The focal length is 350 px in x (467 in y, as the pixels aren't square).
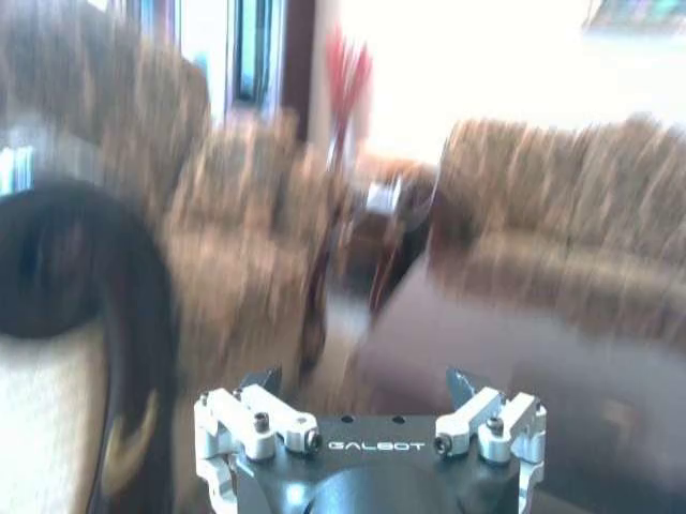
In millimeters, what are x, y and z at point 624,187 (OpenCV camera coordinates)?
(1530, -292, 1904)

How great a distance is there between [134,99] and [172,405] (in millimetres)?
857

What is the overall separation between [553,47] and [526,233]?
95.6cm

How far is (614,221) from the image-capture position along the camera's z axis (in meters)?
1.91

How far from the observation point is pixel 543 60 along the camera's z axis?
2236mm

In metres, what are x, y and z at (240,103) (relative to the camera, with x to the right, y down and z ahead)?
(-0.794, -0.878, 2.619)

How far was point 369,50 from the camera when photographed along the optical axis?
2634 mm

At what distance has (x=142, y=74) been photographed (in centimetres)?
118.7

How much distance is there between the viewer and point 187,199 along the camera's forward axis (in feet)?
4.09

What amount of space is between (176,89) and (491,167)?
1.73 m

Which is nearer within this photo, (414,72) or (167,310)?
(167,310)

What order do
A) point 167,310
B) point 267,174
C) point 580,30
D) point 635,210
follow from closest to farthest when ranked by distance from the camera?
point 167,310 < point 267,174 < point 635,210 < point 580,30

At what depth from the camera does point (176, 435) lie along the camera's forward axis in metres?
0.77

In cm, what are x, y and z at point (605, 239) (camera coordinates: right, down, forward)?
(143.6, -8.1, 191.9)

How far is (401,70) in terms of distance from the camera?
256.3cm

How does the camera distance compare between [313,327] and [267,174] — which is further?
[313,327]

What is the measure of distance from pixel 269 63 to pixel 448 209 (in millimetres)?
1538

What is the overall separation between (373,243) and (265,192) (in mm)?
915

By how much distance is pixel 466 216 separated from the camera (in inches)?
70.10

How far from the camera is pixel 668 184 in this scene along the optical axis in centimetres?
184.5

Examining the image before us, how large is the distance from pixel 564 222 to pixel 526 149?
38.3 cm

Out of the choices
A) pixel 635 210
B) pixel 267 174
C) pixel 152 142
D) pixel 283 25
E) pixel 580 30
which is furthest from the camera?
pixel 283 25

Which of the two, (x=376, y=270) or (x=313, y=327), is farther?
(x=376, y=270)
